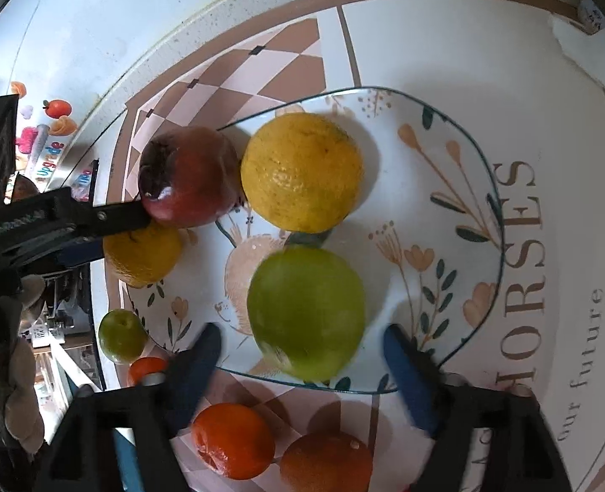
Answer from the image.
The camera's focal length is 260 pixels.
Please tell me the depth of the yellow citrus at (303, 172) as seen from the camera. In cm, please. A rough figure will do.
10
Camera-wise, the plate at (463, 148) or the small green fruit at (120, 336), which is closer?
plate
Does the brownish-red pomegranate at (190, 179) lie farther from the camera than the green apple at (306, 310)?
yep
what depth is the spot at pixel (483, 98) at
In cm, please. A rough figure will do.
11
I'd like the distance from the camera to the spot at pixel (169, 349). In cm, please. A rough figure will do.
17
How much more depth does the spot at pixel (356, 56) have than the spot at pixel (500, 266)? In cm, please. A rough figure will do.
6
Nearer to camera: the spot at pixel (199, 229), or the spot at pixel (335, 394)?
spot at pixel (335, 394)
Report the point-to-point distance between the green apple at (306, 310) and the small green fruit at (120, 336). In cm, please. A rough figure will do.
21
